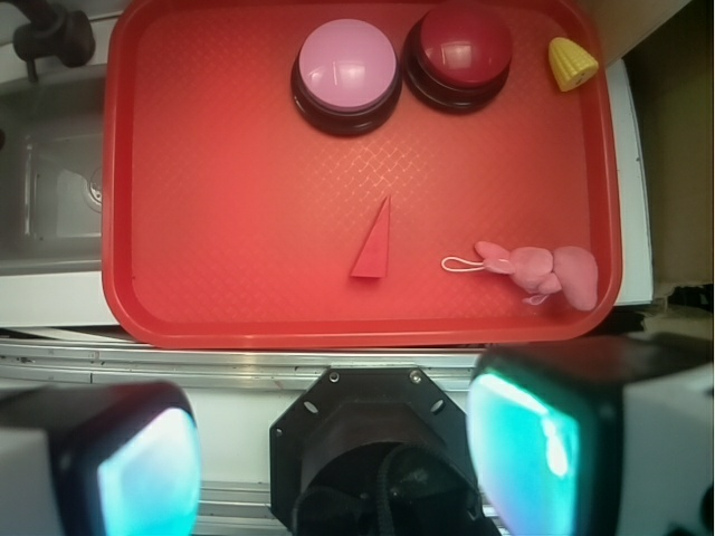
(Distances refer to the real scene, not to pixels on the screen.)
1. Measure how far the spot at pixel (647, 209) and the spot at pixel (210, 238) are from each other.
Approx. 0.37 m.
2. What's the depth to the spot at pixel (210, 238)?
Approx. 0.28 m.
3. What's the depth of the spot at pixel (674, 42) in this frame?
Approx. 0.27 m.
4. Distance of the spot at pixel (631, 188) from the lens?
Approx. 0.30 m.
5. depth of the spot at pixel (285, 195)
Approx. 0.28 m.
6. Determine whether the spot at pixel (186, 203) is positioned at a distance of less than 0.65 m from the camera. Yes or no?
Yes.
